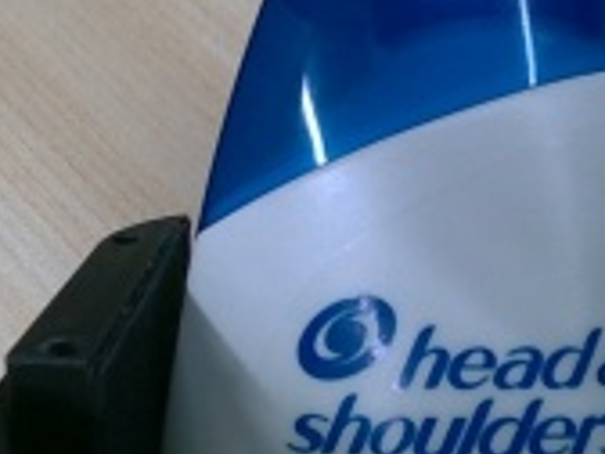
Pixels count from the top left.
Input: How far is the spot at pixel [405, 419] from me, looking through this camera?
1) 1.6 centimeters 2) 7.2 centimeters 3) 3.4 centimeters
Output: 2)
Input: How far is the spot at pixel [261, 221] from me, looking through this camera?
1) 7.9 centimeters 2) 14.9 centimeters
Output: 1)
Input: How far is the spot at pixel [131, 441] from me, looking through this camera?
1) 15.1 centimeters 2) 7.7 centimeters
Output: 2)
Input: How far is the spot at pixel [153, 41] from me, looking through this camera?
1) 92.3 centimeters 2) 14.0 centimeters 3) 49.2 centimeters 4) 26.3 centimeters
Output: 2)
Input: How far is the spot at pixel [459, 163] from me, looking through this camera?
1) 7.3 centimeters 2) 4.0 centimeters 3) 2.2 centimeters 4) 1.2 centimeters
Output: 1)
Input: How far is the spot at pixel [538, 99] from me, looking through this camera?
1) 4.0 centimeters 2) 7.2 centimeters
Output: 2)
